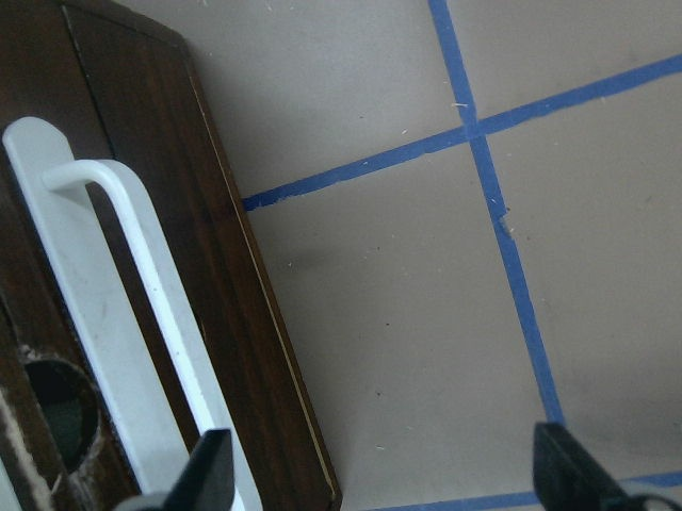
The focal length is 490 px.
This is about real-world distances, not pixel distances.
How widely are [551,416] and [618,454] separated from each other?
0.155ft

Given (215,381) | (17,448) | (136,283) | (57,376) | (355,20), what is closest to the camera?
(17,448)

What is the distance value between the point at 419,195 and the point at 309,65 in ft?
0.357

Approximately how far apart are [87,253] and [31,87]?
70 mm

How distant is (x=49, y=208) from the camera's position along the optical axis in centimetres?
17.9

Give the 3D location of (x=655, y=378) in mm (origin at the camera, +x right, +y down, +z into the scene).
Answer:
(189, 77, 300)

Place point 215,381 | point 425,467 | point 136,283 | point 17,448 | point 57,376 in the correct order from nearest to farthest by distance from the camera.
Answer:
point 17,448 → point 57,376 → point 215,381 → point 136,283 → point 425,467

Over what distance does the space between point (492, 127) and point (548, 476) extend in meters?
0.214

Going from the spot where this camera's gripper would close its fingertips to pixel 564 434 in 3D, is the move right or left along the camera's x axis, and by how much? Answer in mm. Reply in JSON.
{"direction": "right", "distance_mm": 49}

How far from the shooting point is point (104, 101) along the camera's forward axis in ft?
0.761

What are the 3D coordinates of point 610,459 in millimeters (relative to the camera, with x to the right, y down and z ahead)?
(169, 134, 316)

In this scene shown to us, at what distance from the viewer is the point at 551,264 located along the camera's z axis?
0.994 feet

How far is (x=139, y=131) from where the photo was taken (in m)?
0.251

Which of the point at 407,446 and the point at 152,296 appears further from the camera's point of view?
the point at 407,446

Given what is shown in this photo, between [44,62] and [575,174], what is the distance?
10.89 inches

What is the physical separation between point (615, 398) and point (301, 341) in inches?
8.18

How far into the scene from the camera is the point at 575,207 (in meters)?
0.294

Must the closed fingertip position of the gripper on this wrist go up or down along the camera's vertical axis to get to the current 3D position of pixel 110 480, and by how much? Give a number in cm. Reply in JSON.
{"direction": "down", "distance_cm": 2.2}

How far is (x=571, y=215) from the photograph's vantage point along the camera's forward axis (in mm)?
295

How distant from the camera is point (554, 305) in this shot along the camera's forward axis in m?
0.307

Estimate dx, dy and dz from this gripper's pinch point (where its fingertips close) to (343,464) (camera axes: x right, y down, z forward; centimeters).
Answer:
(-1.4, 9.6, 20.1)

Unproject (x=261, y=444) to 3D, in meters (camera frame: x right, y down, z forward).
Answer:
(-0.049, 0.110, 0.283)

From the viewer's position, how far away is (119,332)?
0.636 feet

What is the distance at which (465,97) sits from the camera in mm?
297

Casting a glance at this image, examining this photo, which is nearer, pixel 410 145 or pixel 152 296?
pixel 152 296

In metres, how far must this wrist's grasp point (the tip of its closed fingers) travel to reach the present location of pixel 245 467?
0.078

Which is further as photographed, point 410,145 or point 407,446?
point 407,446
